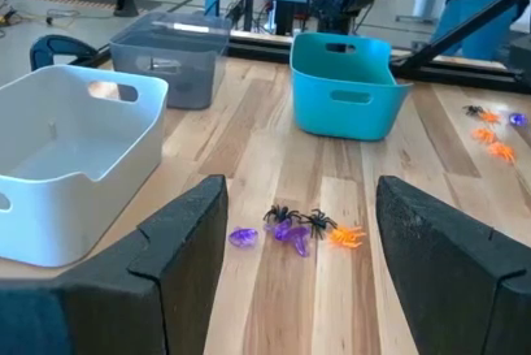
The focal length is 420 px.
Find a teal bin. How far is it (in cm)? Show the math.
Location: (349, 95)
Edges: (293, 81), (407, 93)
Apparent size = √((407 − 293)² + (93 − 81)²) = 115 px
Actual size ≈ 12.9 cm
Depth = focal length × actual size ÷ apparent size = 420 × 12.9 ÷ 115 = 47.1 cm
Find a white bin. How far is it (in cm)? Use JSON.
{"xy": [26, 168], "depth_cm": 40.6}
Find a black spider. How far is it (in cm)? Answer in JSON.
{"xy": [318, 220], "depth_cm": 37.2}
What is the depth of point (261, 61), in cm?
75.6
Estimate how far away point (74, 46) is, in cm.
62.8
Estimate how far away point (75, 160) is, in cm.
43.0
